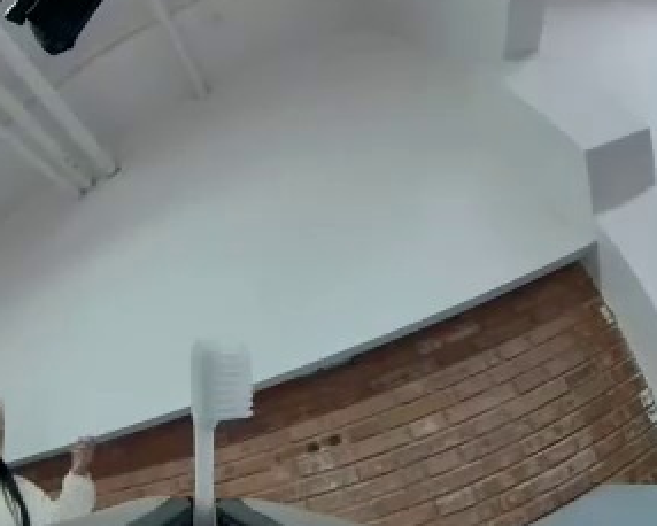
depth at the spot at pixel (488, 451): 92 centimeters.
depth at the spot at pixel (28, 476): 89 centimeters.
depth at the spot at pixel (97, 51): 133 centimeters.
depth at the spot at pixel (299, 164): 135 centimeters.
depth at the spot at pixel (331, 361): 100 centimeters.
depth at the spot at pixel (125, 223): 133 centimeters.
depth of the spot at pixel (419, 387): 103 centimeters.
